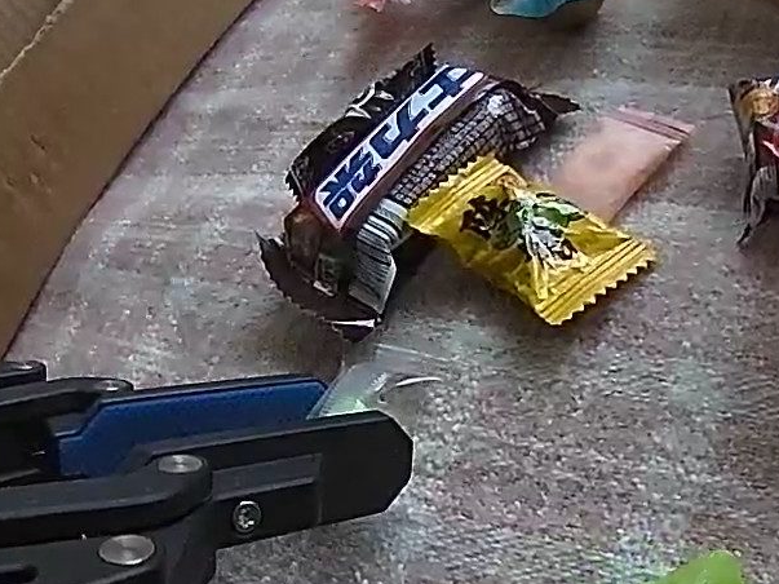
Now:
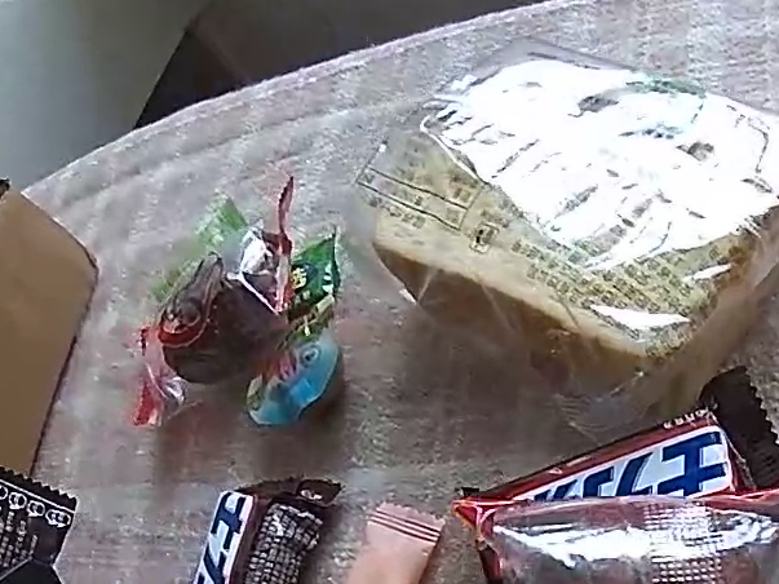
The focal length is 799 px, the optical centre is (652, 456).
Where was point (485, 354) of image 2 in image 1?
[763, 12]
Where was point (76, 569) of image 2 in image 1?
[214, 154]
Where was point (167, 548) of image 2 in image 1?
hidden
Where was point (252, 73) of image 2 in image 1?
out of view
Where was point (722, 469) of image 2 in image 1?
out of view
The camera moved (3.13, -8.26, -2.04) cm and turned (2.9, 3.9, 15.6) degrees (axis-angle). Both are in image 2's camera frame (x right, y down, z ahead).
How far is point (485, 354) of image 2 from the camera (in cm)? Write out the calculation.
Same point in image 1: (763, 12)
Lens distortion: too large to triangulate
Depth by eye ≈ 21.7 cm
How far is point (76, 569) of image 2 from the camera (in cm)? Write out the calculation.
Same point in image 1: (214, 154)
Lens distortion: too large to triangulate
Depth by eye ≈ 22.6 cm
